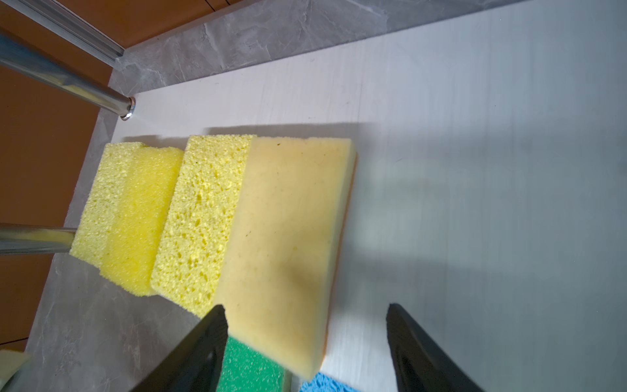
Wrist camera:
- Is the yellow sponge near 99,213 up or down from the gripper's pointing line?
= down
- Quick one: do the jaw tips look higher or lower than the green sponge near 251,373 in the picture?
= Higher
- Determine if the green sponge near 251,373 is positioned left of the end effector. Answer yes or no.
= Yes
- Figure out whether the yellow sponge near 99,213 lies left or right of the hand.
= left
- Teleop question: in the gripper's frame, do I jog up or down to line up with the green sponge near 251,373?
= down
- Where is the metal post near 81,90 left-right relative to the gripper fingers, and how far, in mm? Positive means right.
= -247
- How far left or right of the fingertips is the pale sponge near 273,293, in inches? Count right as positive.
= -0.7
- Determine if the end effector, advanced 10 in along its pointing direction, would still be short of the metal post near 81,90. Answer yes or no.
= No
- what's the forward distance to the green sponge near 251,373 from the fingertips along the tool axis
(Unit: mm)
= 42
